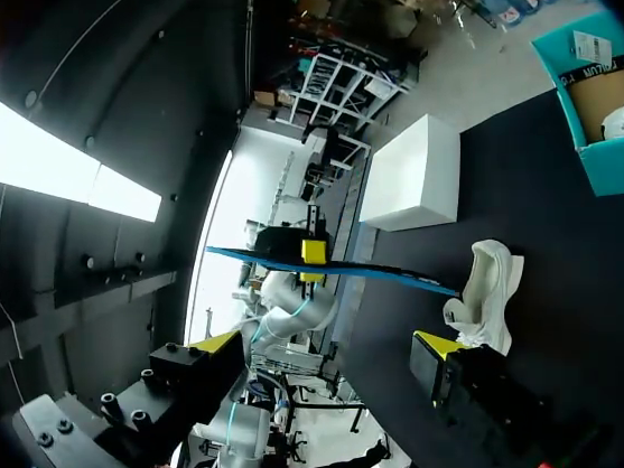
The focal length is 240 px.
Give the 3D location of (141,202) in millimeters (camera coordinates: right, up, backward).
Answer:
(-1600, 326, -1775)

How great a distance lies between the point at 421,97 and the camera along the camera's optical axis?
93.47 inches

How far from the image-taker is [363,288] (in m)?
1.013

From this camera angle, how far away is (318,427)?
261.3 centimetres

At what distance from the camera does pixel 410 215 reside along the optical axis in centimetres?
63.4

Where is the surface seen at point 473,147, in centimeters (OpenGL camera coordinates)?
(46.3, 26.5, -53.7)

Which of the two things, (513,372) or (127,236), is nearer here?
(513,372)

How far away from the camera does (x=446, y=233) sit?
1.942 ft

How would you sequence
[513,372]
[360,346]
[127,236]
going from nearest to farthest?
[513,372]
[360,346]
[127,236]

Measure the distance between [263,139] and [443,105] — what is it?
4012 mm

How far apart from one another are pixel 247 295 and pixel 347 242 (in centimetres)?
74.9

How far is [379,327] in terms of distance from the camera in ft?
2.607

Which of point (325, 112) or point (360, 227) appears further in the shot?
point (325, 112)

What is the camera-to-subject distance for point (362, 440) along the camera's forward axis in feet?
5.235

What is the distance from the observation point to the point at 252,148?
4955 millimetres

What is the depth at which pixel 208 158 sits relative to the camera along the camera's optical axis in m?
4.694

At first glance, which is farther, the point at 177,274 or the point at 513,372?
the point at 177,274

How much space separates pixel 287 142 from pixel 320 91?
177.9 centimetres

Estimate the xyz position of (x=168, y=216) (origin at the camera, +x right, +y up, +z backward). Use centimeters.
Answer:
(-300.1, 40.6, -426.5)

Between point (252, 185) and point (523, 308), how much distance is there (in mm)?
5046

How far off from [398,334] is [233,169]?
497.9 cm

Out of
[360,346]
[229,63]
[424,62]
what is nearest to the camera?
[360,346]

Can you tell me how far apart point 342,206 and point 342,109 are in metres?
2.981
